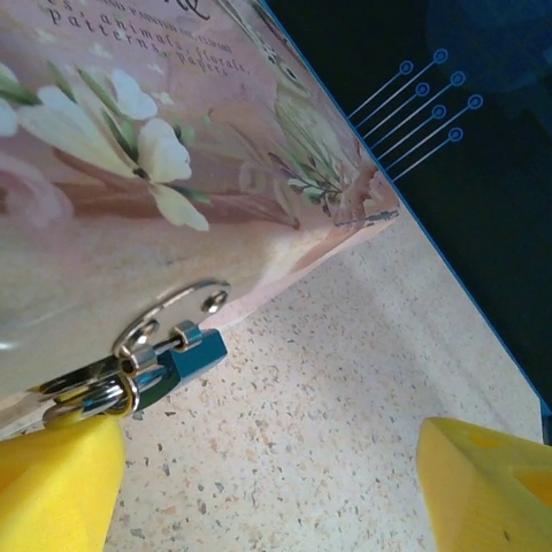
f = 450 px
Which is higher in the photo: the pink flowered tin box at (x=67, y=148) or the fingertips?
the pink flowered tin box at (x=67, y=148)

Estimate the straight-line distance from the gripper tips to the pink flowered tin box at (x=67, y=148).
0.067 m

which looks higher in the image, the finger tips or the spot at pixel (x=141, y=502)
the finger tips

